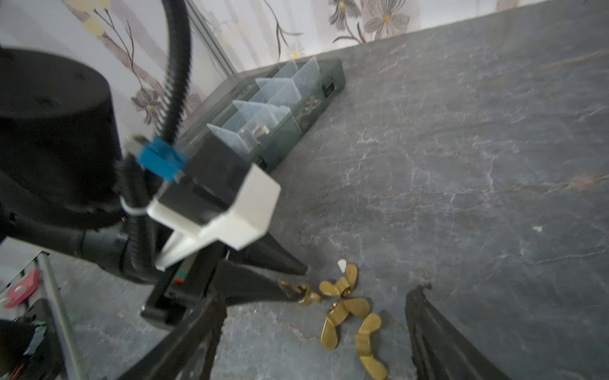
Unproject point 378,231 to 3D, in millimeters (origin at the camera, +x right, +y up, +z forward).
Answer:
(74, -47, 229)

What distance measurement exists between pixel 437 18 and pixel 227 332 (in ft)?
2.013

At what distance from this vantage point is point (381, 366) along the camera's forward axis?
159mm

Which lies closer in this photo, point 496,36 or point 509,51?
point 509,51

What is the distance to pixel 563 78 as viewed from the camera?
0.252 metres

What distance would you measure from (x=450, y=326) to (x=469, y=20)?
1.791ft

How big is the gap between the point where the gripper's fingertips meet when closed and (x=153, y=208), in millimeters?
82

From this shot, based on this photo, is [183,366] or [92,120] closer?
[183,366]

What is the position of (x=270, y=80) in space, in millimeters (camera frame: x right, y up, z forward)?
(-81, 202, 444)

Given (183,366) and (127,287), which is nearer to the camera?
(183,366)

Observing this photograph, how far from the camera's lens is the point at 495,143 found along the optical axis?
9.32 inches

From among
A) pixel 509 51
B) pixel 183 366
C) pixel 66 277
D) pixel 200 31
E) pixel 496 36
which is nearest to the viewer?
pixel 183 366

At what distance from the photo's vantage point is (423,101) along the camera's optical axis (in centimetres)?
32.4

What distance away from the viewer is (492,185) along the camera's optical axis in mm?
211

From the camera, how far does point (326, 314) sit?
200mm

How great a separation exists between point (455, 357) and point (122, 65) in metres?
0.840

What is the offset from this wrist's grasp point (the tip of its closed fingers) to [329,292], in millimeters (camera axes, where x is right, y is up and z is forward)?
(18, -44, 107)

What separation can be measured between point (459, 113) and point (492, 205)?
0.137 meters

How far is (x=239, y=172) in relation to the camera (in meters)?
0.101

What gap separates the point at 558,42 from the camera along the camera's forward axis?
0.288 metres

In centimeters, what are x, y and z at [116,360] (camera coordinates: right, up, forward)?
(-23.9, -20.3, 26.4)

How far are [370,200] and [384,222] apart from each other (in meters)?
0.033

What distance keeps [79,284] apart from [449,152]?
648 millimetres

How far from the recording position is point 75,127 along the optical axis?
108mm

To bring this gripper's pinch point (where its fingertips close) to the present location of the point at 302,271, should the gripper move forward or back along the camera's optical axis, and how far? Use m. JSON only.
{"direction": "forward", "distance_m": 0.103}

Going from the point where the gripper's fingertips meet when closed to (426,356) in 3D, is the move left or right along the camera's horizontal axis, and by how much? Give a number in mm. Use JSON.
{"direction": "right", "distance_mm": 43}

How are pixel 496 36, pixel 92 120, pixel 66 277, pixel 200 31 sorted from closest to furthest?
pixel 92 120, pixel 496 36, pixel 66 277, pixel 200 31
